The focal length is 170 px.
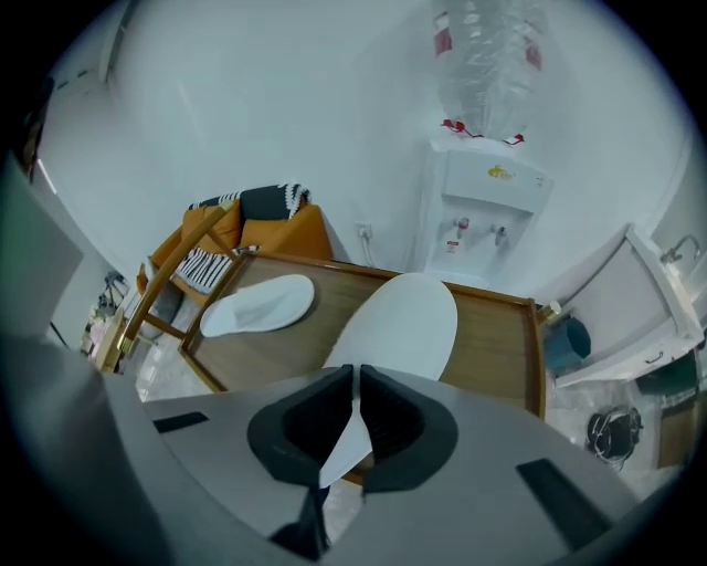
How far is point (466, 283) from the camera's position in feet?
1.699

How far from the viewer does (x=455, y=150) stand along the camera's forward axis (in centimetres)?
25.0

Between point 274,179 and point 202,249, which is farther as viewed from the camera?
point 202,249

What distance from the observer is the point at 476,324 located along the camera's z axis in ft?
0.713

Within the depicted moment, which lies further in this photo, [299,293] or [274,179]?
[274,179]

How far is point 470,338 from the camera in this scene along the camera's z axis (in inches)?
8.22

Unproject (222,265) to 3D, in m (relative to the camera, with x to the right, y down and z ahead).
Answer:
(-0.818, -0.115, 0.861)

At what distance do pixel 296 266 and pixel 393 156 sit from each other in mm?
559

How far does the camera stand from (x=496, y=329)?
0.206 metres

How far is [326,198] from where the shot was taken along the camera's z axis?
2.615ft

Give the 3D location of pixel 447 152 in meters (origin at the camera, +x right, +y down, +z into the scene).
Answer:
(0.184, -0.265, 0.257)

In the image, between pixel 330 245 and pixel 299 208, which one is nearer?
pixel 299 208

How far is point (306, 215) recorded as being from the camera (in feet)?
2.570

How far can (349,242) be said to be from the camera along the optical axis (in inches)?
38.90

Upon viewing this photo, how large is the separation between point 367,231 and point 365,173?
309mm

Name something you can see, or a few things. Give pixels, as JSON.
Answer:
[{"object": "held slipper", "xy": [403, 321]}]

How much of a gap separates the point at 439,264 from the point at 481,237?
16.4 centimetres

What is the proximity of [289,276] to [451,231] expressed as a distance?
434mm
